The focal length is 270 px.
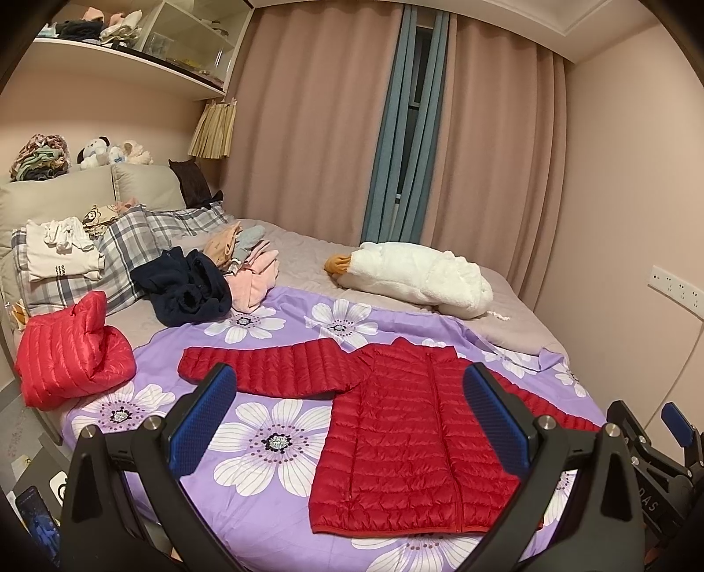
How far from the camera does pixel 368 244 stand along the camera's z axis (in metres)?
1.109

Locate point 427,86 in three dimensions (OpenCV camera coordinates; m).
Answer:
(0.456, -1.226, 1.264)

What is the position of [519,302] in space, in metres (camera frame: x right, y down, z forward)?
(0.851, 0.071, 1.190)

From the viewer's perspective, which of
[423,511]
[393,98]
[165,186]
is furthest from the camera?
[393,98]

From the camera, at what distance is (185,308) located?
2.263 feet

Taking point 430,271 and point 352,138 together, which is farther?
point 352,138

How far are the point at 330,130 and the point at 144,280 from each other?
1.335m

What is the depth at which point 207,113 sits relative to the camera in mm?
1352

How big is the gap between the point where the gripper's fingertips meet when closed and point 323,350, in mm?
514

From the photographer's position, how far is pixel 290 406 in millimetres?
516

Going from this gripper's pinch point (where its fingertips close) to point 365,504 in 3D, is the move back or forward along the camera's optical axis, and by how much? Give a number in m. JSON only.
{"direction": "forward", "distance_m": 0.169}

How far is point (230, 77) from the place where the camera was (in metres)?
1.291

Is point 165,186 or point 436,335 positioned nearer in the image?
point 436,335

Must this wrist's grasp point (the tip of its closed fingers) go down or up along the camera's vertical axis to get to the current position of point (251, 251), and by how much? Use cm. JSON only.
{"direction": "up", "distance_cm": 16.7}

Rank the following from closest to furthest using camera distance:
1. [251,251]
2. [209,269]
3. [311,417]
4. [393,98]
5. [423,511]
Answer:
[423,511]
[311,417]
[209,269]
[251,251]
[393,98]

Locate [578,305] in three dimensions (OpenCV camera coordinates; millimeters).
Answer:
(1288, 97, 1144)

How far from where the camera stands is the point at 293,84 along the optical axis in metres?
1.379

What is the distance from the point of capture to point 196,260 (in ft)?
2.564

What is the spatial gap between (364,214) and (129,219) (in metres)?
1.272

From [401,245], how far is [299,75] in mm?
1396

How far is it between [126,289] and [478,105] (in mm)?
2014

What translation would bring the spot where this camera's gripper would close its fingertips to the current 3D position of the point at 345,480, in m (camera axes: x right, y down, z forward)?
(-0.010, 0.263, 0.214)

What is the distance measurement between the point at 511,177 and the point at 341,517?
181.3cm

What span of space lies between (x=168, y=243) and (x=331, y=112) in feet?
3.988

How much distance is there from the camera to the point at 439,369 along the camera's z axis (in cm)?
67.5

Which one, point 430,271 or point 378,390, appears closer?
point 378,390

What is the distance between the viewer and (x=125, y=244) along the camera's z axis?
71.0 cm
